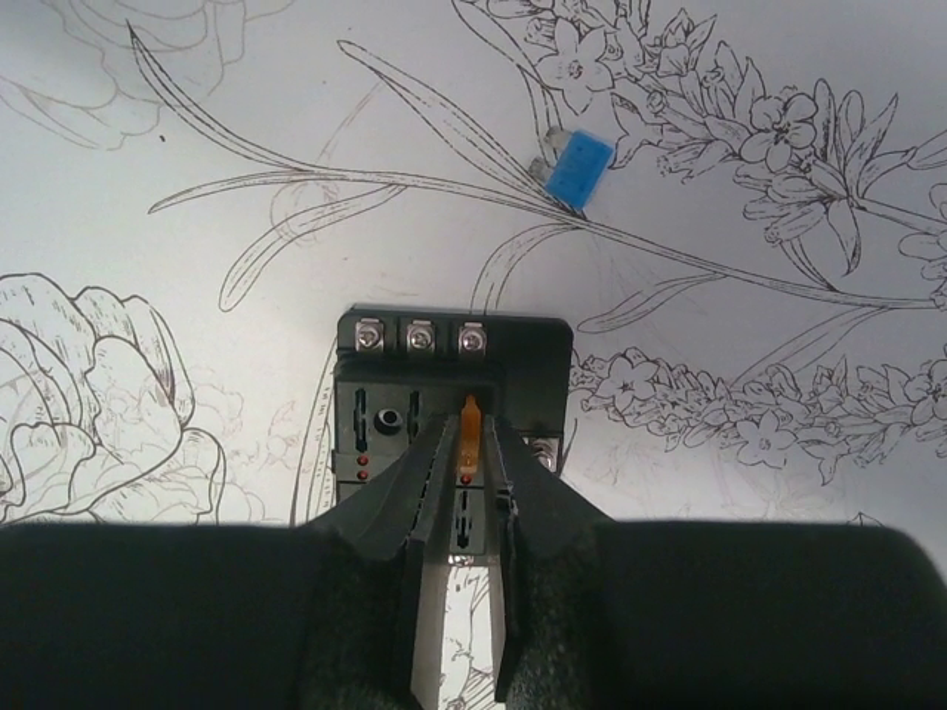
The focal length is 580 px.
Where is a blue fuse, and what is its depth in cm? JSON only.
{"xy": [570, 181], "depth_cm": 16.4}
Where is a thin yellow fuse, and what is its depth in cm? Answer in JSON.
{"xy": [471, 414], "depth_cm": 15.6}
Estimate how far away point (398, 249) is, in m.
0.171
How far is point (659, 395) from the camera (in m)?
0.186
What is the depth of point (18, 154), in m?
0.162
